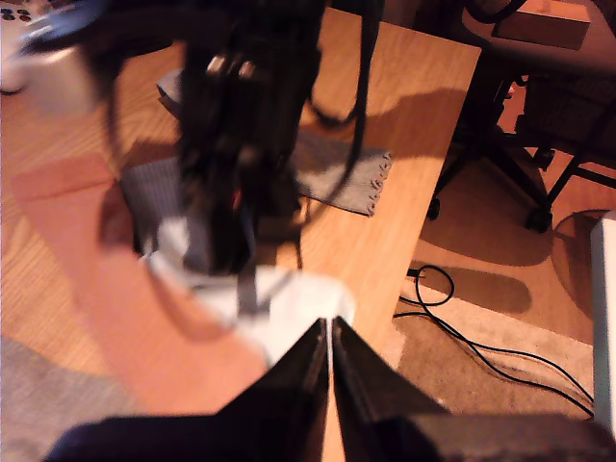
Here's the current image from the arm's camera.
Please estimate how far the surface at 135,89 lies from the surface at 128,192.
Between the surface at 135,89 and the surface at 128,192, the distance is 16.1 cm.
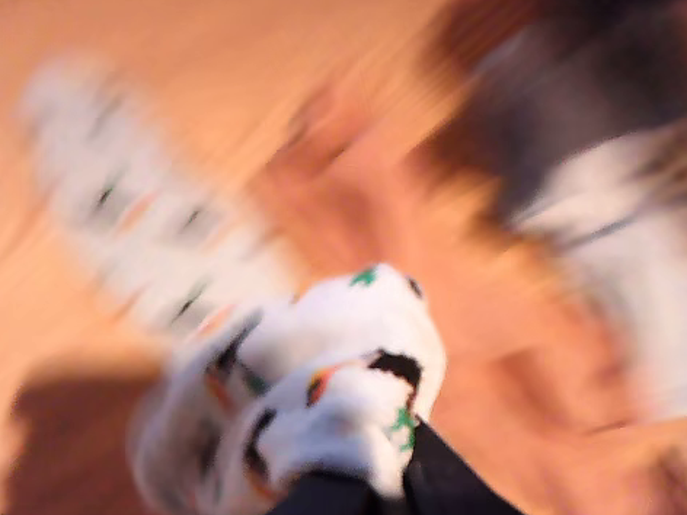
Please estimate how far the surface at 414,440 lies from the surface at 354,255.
Between the surface at 414,440 and the surface at 354,255, the distance is 28.9 cm.
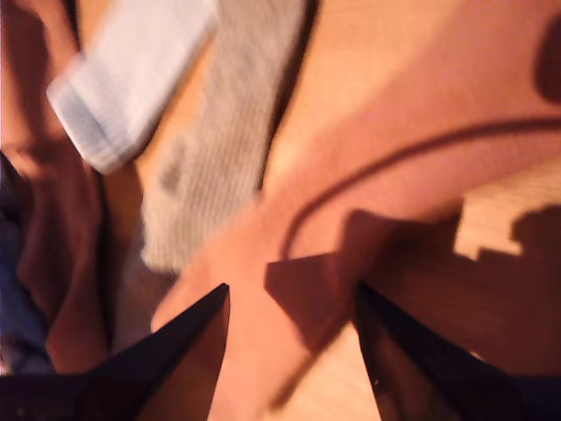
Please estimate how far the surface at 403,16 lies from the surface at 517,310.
Between the surface at 403,16 and the surface at 517,310, the distance is 10.7 cm.
